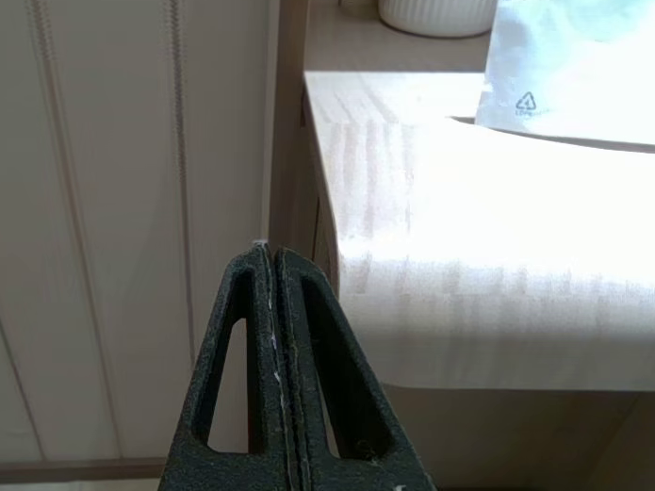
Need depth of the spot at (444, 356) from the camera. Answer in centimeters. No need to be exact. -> ~27 cm
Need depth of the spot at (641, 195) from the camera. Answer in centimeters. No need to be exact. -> ~31 cm
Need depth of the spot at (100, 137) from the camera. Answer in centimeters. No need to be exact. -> ~54 cm
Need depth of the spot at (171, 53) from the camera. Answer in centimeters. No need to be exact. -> ~51 cm
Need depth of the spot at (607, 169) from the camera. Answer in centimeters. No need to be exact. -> ~32 cm
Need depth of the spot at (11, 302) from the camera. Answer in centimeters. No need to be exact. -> ~63 cm
